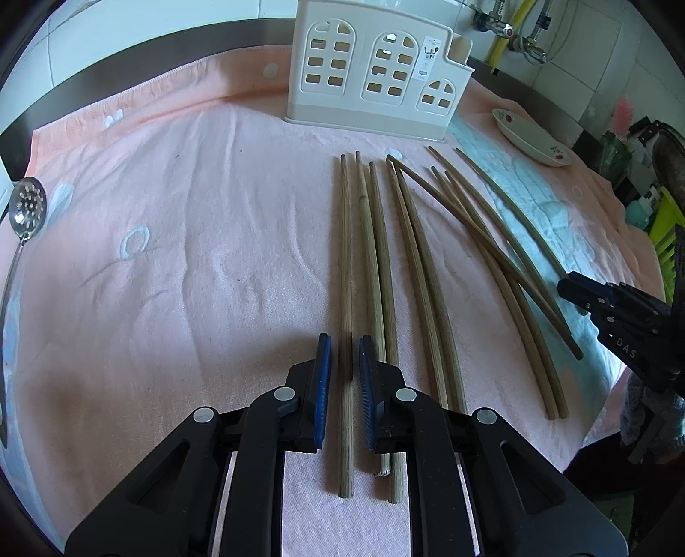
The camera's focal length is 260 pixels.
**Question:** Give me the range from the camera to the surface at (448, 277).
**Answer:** Depth: 16.3 cm.

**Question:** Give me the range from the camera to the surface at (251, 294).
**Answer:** Depth: 13.2 cm.

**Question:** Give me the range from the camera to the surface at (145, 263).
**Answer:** Depth: 12.8 cm.

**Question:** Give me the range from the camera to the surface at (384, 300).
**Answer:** Depth: 14.5 cm.

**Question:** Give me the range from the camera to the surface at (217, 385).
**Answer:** Depth: 10.4 cm.

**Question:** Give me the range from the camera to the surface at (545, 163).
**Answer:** Depth: 33.6 cm.

